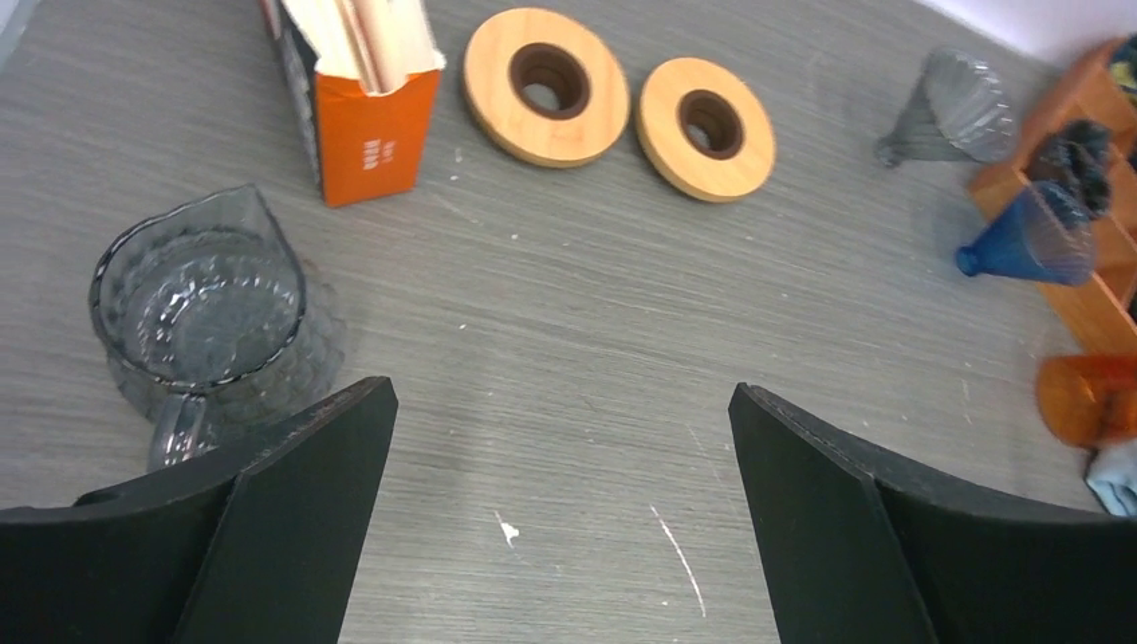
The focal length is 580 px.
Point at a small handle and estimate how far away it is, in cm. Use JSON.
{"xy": [183, 408], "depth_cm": 23.4}
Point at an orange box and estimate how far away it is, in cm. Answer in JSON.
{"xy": [361, 57], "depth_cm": 24.0}
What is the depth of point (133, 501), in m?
0.071
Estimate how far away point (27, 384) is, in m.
0.280
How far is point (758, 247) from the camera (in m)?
0.466
